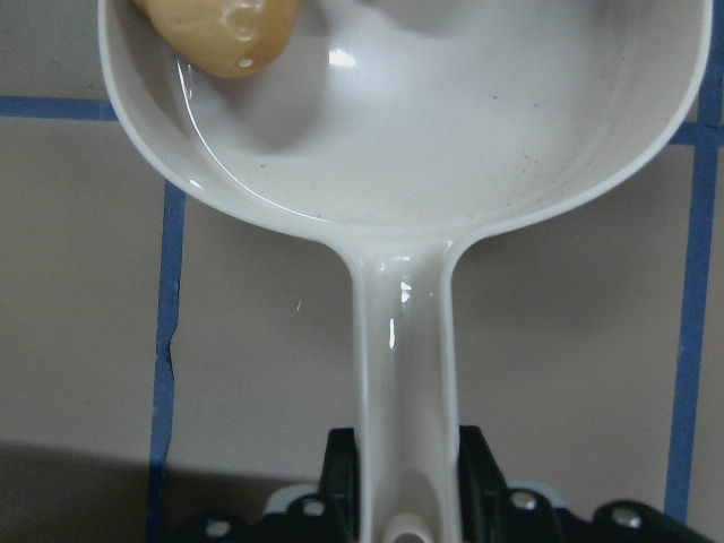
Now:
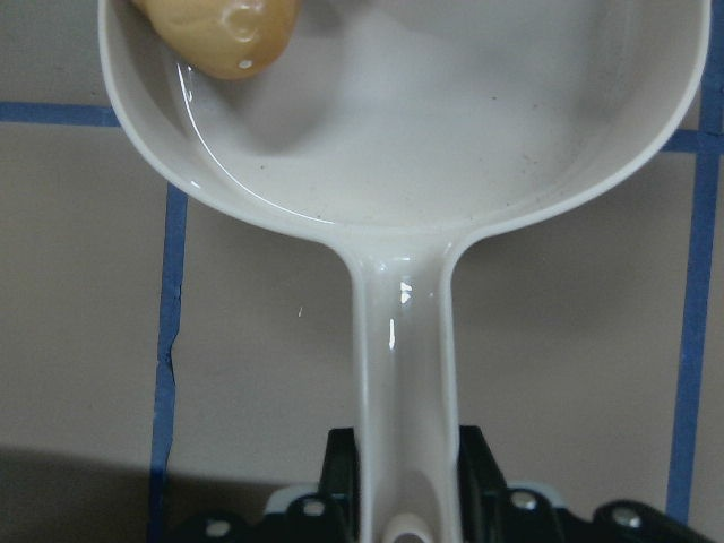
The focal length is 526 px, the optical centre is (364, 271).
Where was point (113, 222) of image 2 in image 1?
[111, 216]
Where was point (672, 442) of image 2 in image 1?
[671, 435]
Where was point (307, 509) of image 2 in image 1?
on the gripper
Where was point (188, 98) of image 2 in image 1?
[188, 97]
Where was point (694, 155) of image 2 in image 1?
[692, 148]
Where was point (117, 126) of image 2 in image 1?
[114, 121]
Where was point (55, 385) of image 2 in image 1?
[54, 380]
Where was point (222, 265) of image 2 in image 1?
[220, 259]
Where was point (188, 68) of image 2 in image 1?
[188, 66]
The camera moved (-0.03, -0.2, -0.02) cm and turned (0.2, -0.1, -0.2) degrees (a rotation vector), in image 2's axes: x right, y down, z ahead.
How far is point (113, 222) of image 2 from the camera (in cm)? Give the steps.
In image 1: (111, 216)
Lens distortion: small
Without the rotation = (111, 216) rotated by (-0.2, 0.1, 0.2) degrees = (112, 217)
Parallax in y = 217 - 222 = -5 px, too small to triangulate
Depth by eye ~ 25.4 cm
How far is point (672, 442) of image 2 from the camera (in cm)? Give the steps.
In image 1: (671, 435)
Lens distortion: small
Without the rotation = (671, 435) rotated by (-0.2, 0.1, 0.2) degrees = (672, 438)
Parallax in y = 438 - 442 = -4 px, too small to triangulate
Depth by eye ~ 23.4 cm
